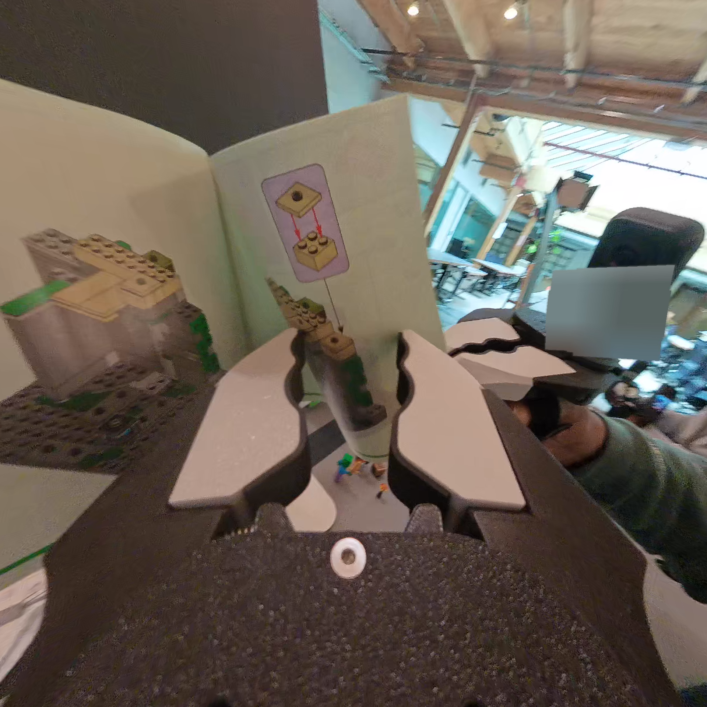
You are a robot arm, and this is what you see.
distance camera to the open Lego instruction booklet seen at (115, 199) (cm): 13.3
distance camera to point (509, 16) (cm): 317.9
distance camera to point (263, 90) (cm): 21.6
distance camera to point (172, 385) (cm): 16.2
